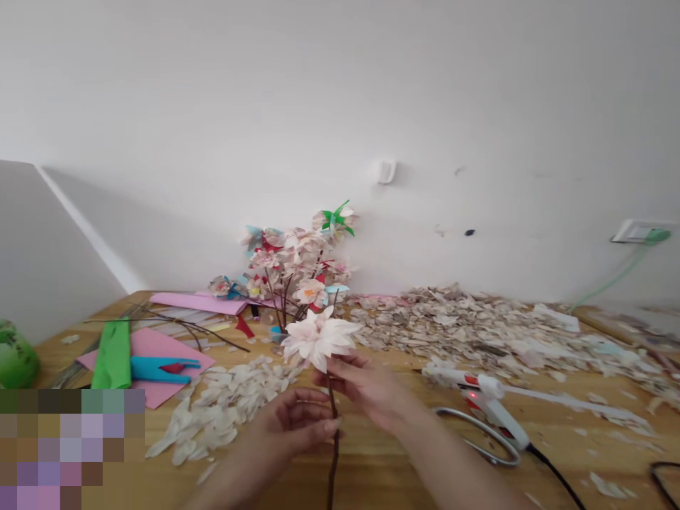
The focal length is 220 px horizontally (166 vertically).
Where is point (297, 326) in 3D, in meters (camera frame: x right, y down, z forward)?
(-0.053, 0.115, 0.267)

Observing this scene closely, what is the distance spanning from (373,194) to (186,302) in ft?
1.90

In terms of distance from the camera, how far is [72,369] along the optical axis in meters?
0.32

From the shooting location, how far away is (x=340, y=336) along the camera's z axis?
24.3cm

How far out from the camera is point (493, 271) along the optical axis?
665mm

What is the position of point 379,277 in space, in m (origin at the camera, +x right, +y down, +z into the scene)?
(0.104, 0.079, 0.634)

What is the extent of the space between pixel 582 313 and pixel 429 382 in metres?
0.60

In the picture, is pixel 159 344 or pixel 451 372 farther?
pixel 159 344

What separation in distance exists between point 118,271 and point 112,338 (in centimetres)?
29.5

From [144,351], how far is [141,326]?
0.322 feet

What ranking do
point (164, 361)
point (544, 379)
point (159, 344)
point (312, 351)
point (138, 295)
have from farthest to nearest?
point (138, 295) > point (544, 379) > point (159, 344) > point (164, 361) > point (312, 351)

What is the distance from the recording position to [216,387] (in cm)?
32.2

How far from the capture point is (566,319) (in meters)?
0.65

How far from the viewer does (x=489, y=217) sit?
23.39 inches

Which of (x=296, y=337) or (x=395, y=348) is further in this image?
(x=395, y=348)

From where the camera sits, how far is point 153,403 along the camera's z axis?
0.938 ft

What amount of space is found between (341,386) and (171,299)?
50.9cm

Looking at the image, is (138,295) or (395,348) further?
(138,295)

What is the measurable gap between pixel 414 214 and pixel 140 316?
2.343ft

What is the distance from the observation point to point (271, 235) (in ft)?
1.67

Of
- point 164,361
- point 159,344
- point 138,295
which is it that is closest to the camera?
point 164,361

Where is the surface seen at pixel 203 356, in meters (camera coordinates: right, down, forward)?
(-0.246, 0.244, 0.375)

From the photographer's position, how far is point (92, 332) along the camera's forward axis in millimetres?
389
